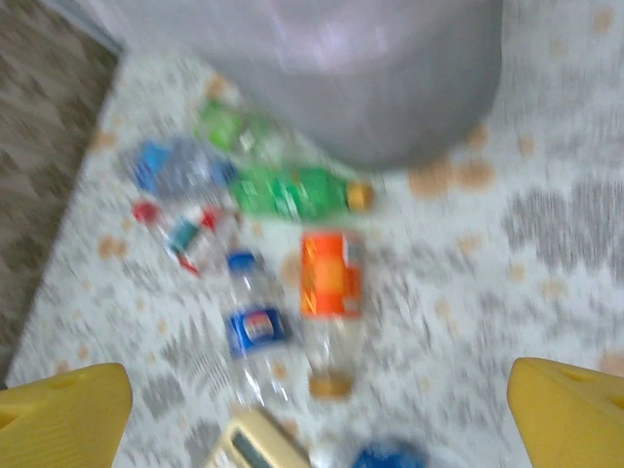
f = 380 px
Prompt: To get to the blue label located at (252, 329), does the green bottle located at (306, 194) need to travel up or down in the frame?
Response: down

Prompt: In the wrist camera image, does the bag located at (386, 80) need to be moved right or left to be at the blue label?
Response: left

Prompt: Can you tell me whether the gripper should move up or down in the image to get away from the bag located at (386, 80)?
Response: down

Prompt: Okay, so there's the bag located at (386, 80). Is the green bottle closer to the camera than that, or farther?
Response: farther

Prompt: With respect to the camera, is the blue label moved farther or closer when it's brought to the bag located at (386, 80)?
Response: closer

